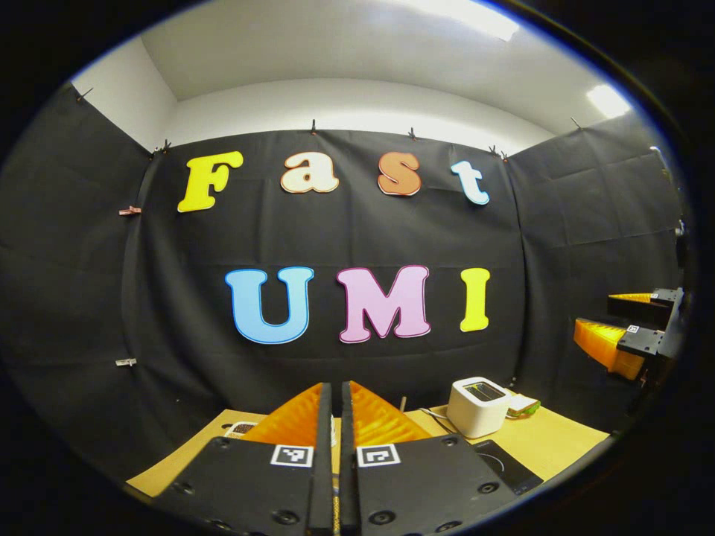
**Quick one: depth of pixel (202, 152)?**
Maybe 80.2 centimeters.

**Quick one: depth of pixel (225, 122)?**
Maybe 88.8 centimeters.

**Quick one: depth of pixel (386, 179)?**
Maybe 94.4 centimeters.

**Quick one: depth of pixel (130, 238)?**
Maybe 65.0 centimeters.

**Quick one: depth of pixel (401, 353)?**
Maybe 85.3 centimeters.

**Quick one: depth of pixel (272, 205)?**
Maybe 84.0 centimeters.

